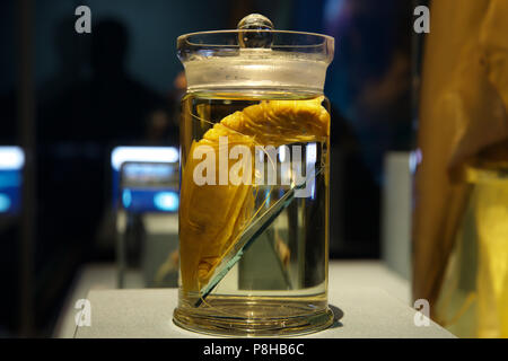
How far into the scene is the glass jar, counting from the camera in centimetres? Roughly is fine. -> The camera is separated from the glass jar by 76 cm.
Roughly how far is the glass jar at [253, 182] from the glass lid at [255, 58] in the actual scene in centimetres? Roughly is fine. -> The glass lid at [255, 58] lies at a distance from the glass jar at [253, 182] of about 10 cm.
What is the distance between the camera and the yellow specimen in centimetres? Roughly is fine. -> The distance between the camera and the yellow specimen comes out to 76 cm.
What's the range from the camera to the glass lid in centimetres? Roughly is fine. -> The distance between the lens and the glass lid is 77 cm.
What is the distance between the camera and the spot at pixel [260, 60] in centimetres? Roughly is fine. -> From the lens, the spot at pixel [260, 60] is about 77 cm away.
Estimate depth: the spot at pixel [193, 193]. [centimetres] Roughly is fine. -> The distance between the camera and the spot at pixel [193, 193] comes out to 78 cm.
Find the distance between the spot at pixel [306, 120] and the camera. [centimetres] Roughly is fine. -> In camera coordinates, the spot at pixel [306, 120] has a depth of 77 cm.
